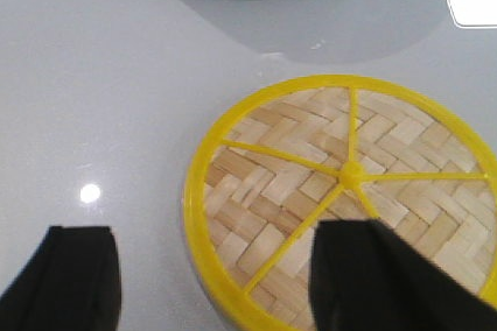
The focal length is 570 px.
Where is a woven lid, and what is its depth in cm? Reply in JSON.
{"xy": [316, 147], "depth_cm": 39.9}
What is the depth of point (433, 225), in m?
0.364
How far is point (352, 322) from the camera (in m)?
0.083
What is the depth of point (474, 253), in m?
0.359
